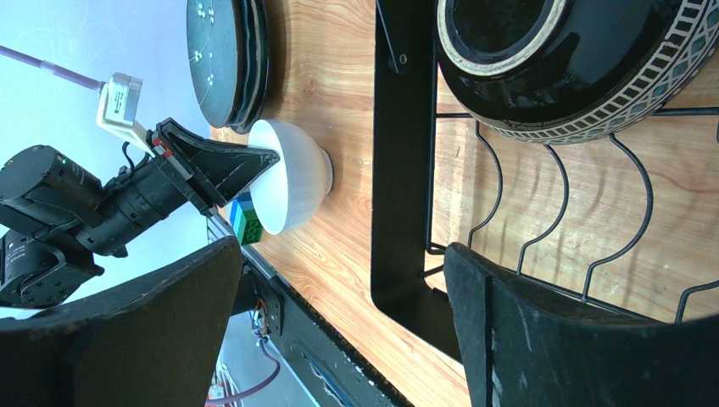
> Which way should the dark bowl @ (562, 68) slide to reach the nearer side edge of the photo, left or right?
Right
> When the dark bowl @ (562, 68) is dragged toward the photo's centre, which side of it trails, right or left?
Right
